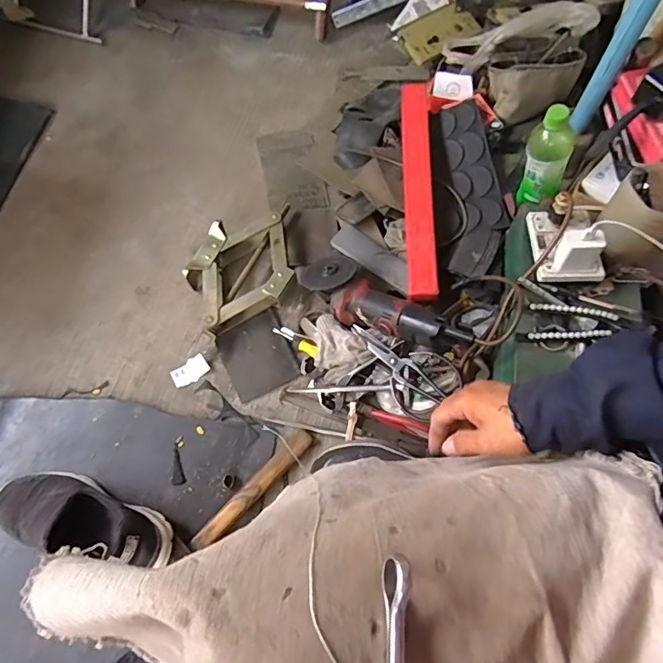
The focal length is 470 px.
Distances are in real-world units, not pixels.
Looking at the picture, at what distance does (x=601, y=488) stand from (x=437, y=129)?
692 millimetres

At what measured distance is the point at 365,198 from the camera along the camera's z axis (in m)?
0.858

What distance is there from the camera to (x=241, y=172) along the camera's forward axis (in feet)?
3.005

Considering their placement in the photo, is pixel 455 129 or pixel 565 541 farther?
pixel 455 129

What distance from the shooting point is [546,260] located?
630 mm

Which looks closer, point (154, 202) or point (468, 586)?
point (468, 586)

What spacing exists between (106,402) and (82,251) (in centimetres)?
28.5

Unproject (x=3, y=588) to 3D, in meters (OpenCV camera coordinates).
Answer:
(-0.435, 0.341, 0.623)

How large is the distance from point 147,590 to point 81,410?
530 millimetres

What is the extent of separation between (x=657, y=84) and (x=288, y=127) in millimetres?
625

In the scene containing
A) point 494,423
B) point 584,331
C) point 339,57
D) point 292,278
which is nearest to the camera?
point 494,423

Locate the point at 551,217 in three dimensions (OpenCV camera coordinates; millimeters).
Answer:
(302, -156, 646)

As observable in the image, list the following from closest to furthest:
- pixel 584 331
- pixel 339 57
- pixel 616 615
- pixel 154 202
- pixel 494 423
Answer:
pixel 616 615 → pixel 494 423 → pixel 584 331 → pixel 154 202 → pixel 339 57

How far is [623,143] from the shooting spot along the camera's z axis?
0.685 metres

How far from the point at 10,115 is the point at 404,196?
793 millimetres

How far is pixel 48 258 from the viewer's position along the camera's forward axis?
0.829 m

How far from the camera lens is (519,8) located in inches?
36.19

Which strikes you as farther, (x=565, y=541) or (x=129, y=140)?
(x=129, y=140)

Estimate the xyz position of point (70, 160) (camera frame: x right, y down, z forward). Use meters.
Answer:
(-0.503, -0.330, 0.905)

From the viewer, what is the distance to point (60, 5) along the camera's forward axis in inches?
39.80

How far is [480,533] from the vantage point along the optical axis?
1.011 ft

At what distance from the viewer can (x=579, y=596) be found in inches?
11.49

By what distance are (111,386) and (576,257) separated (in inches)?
27.91
